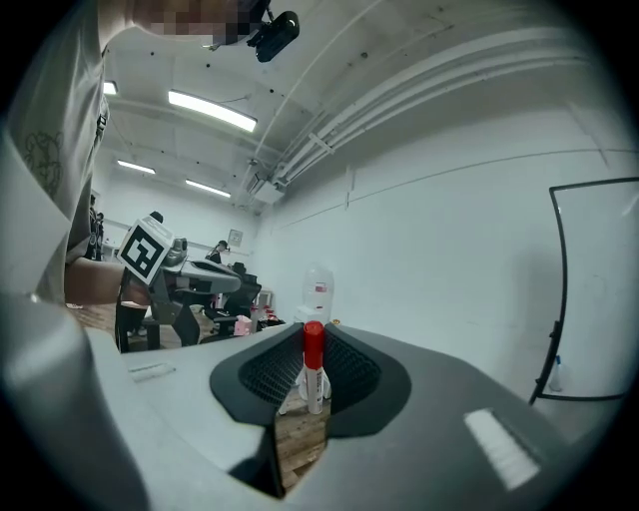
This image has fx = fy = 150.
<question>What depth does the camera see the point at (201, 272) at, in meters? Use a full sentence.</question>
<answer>The range from the camera to the point at (201, 272) is 0.19 m.</answer>
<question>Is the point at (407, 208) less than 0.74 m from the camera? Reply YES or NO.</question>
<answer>NO</answer>
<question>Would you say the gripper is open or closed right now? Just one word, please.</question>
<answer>Closed</answer>
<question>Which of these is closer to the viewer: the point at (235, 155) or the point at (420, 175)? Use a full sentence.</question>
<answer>Out of the point at (235, 155) and the point at (420, 175), closest to the camera is the point at (420, 175).</answer>
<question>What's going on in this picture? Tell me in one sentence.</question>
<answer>A fisheye view shows a black gripper holding a white marker with a red cap above a table in a white-walled workspace, with a person standing at the left and a whiteboard on the right.</answer>
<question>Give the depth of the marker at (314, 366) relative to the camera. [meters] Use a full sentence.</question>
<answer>The distance between the camera and the marker at (314, 366) comes out to 0.11 m.</answer>
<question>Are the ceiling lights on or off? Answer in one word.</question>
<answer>On</answer>
